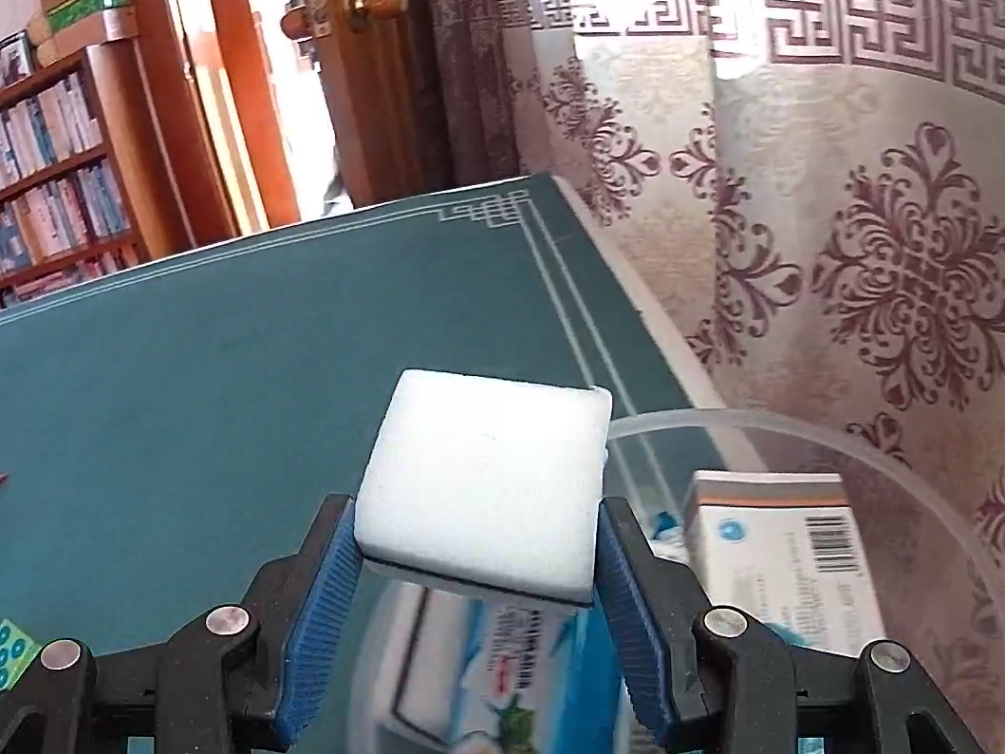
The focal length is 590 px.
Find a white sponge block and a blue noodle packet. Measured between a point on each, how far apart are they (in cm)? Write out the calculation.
White sponge block: at (487, 487), depth ≈ 11.2 cm
Blue noodle packet: at (520, 720), depth ≈ 12.0 cm
Gap in the image plane ≈ 6.2 cm
Depth gap = 12.0 - 11.2 = 0.8 cm
Straight-line distance = √(gap in the image plane² + depth gap²) = √(6.2² + 0.8²) = 6.3 cm
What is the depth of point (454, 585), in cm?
10.8
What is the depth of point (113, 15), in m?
1.08
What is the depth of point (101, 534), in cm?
26.6
